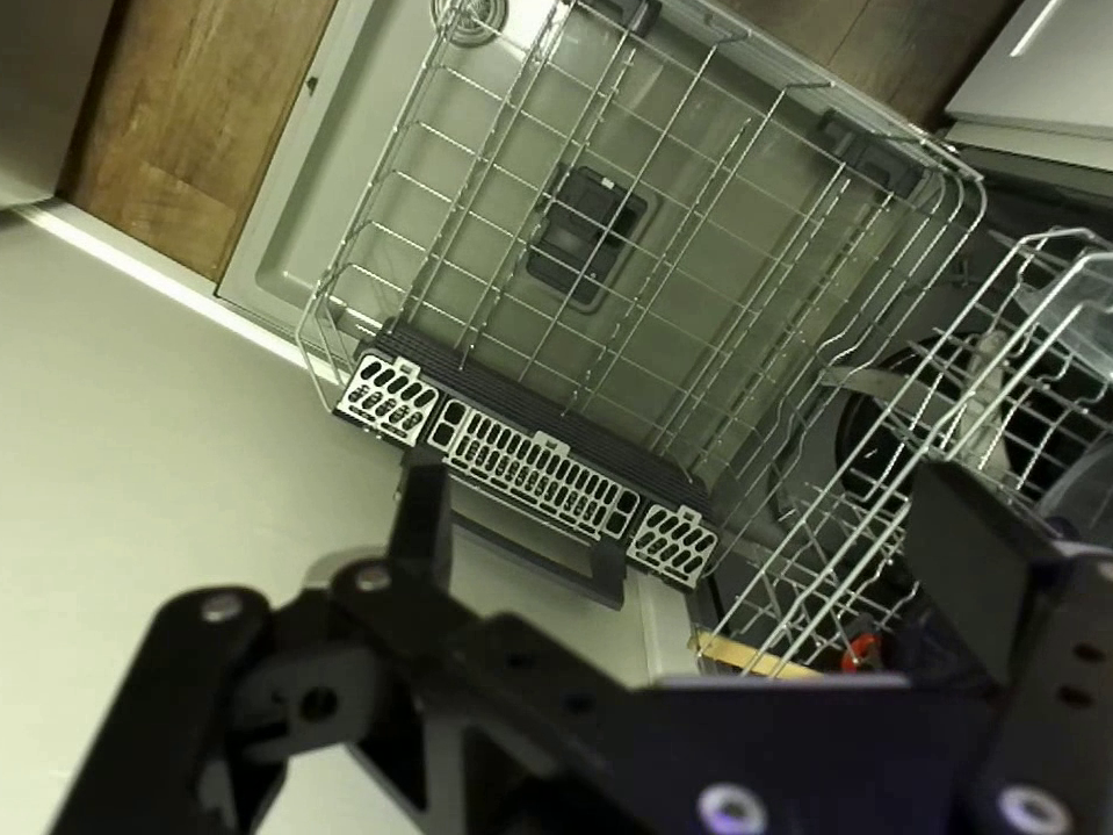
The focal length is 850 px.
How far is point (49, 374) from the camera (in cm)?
93.1
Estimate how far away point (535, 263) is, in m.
1.059
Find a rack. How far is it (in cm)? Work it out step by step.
Pixel: (658, 229)
Edge pixels: (390, 136), (823, 370)
Size in pixels = sqrt((823 - 390)^2 + (370 - 136)^2) = 492 px
Real size: about 60.8 cm
Distance from the camera = focal length * real size / size in pixels = 850 * 60.8 / 492 = 105.0 cm
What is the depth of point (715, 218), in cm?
102.8
